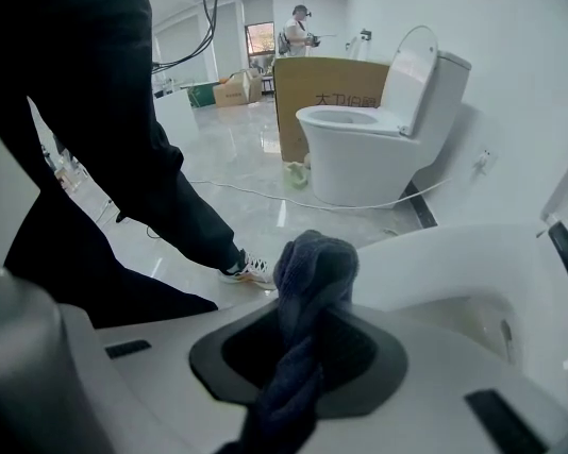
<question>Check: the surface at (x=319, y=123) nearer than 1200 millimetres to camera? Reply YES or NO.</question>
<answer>YES</answer>
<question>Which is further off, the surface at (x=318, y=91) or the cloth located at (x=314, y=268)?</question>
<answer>the surface at (x=318, y=91)</answer>
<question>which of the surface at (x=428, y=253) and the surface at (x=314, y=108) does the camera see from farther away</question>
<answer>the surface at (x=314, y=108)</answer>
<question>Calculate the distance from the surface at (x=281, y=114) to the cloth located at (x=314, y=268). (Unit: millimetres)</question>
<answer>roughly 1000 millimetres</answer>
